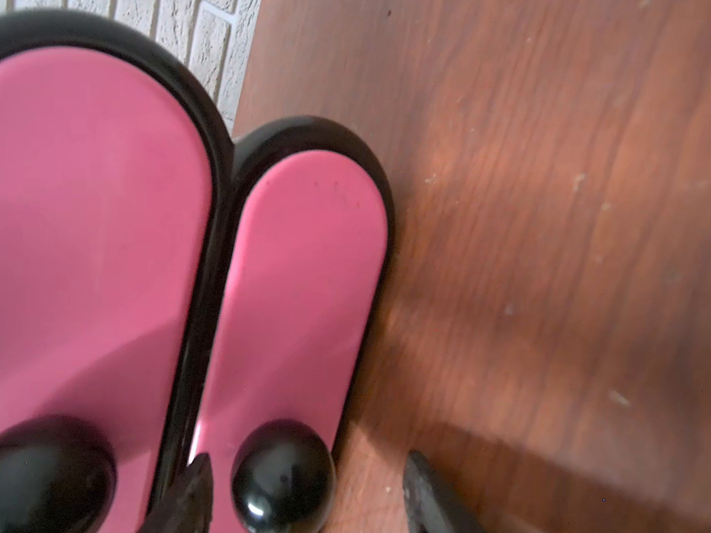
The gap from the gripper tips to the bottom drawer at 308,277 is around 5.2 centimetres.
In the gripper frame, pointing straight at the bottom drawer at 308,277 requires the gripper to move up.
